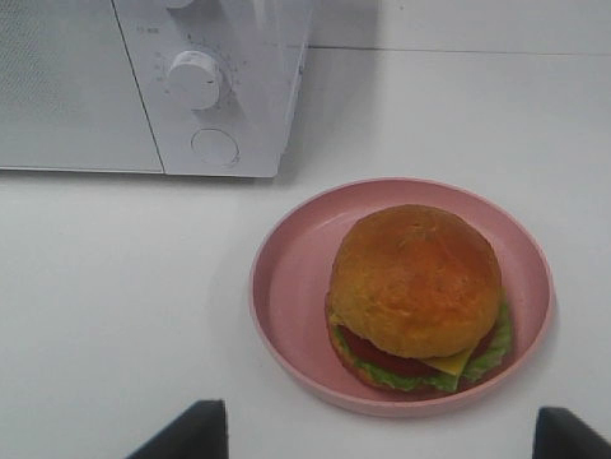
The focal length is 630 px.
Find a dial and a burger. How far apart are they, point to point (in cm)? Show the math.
Dial: pixel (196, 82), depth ≈ 43.9 cm
Burger: pixel (416, 309), depth ≈ 34.3 cm
Offset across the image ≈ 21.1 cm
Depth offset = 43.9 - 34.3 = 9.6 cm
Distance = √(offset across the image² + depth offset²) = √(21.1² + 9.6²) = 23.2 cm
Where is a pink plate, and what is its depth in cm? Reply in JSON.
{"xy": [295, 258], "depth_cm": 46.5}
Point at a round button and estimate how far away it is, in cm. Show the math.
Pixel: (213, 145)
Opposite edges: (192, 147), (237, 147)
Size in pixels = 237 - 192 = 45 px
True size ≈ 3.5 cm
Distance from the camera = focal length × true size / size in pixels = 630 × 3.5 / 45 = 49.0 cm
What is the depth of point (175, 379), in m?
0.40
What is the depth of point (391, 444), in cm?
37.2
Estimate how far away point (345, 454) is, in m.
0.37
